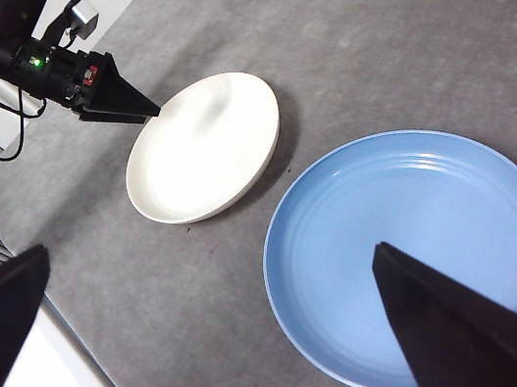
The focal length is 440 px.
If you ran np.flipud on the photo, which side would the blue plate near (x=433, y=194) appear on, right or left?
right

If this image were split down the middle into two tiles, which tile would hold the part of the blue plate near (x=433, y=194), left or right?
right

